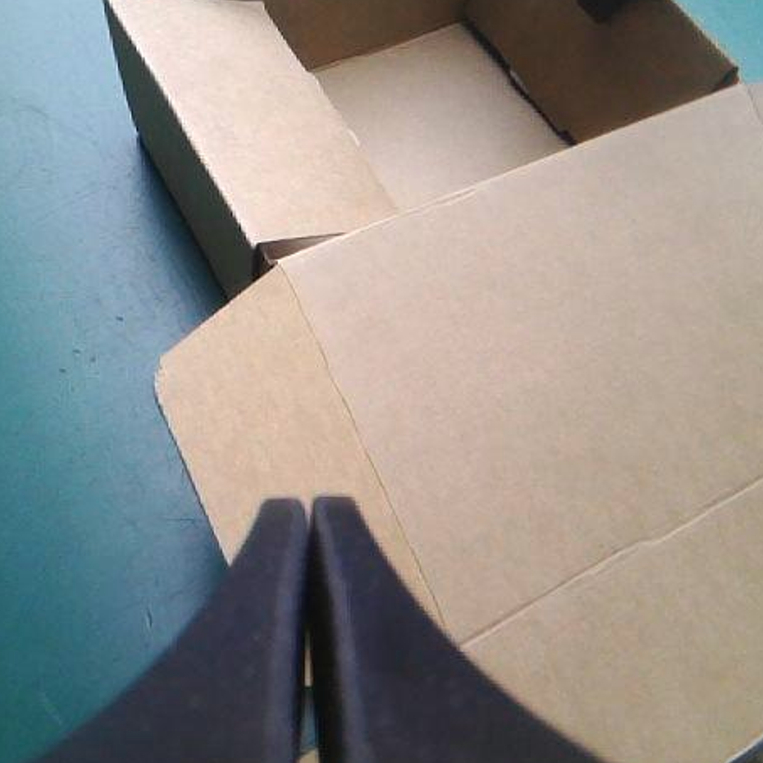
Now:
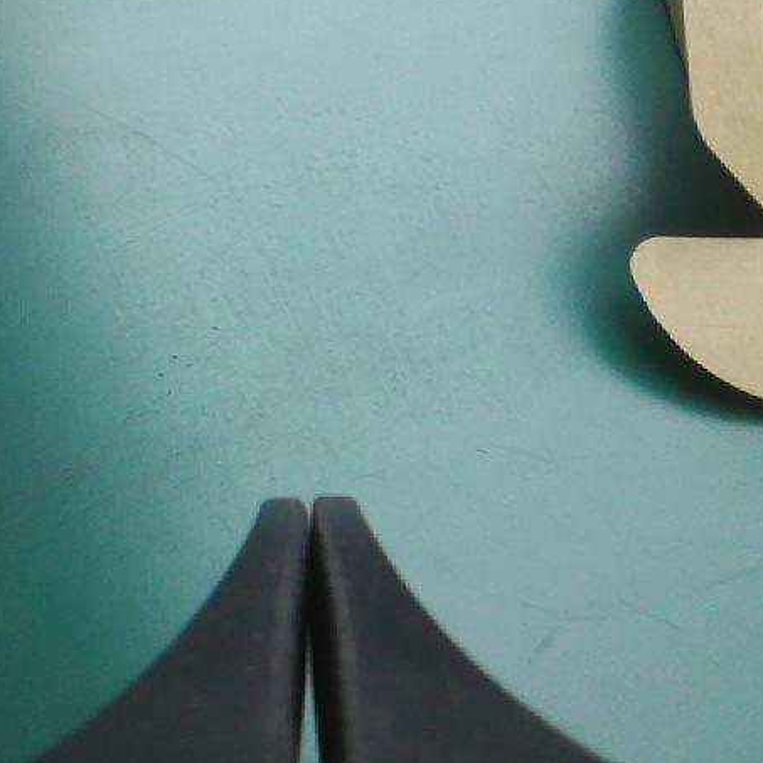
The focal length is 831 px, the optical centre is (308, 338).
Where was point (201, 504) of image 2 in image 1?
[108, 506]
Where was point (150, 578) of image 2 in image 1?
[56, 587]
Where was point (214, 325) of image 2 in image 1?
[119, 316]
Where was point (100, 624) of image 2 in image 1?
[4, 637]
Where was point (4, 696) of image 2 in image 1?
out of view
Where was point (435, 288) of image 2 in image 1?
hidden
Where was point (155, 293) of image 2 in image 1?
[56, 283]
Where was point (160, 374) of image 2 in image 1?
[63, 370]
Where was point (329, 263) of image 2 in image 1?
hidden
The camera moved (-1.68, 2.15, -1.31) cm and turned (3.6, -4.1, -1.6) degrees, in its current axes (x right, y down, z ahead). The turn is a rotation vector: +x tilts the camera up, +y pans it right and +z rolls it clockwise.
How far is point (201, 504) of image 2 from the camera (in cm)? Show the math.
In image 1: (108, 506)
Lens distortion: small
Without the rotation = (108, 506) rotated by (-3.6, 4.1, 1.6) degrees = (162, 553)
Disparity in y = 553 − 504 = 49 px
Pixels from centre = 553 − 338 = 215 px
Depth = (focal length × move down − pixels from centre × move ahead) / disparity = (831 × 2.15 − 215 × (-1.31)) / 49 = (1786.65 − (-281.65)) / 49 = 2068.3 / 49 = 42.2 cm
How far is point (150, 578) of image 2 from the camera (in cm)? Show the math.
In image 1: (56, 587)
Lens distortion: small
Without the rotation = (56, 587) rotated by (-3.6, 4.1, 1.6) degrees = (108, 633)
Disparity in y = 633 − 578 = 55 px
Pixels from centre = 633 − 338 = 295 px
Depth = (focal length × move down − pixels from centre × move ahead) / disparity = (831 × 2.15 − 295 × (-1.31)) / 55 = (1786.65 − (-386.45)) / 55 = 2173.1 / 55 = 39.5 cm
